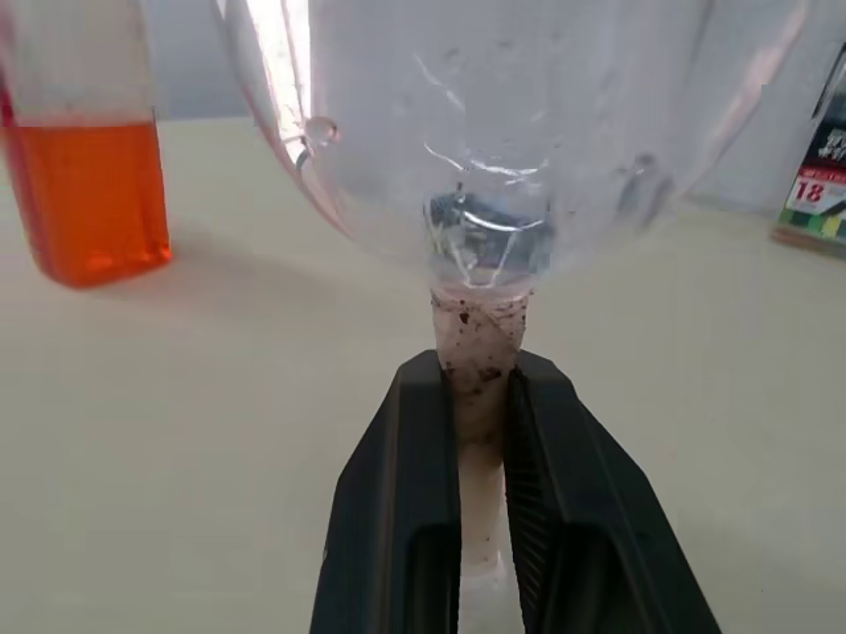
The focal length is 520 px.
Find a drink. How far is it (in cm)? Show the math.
Position in the image: (89, 185)
Opposite edges: (80, 126), (96, 282)
Apparent span = sqrt((96 - 80)^2 + (282 - 126)^2) = 157 px
Physical span: about 7.4 cm
Distance = focal length * physical span / apparent span = 520 * 7.4 / 157 = 24.5 cm
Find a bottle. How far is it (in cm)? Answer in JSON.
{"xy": [81, 141], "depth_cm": 22.9}
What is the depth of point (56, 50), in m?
0.21
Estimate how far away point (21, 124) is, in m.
0.22
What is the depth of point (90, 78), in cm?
22.1
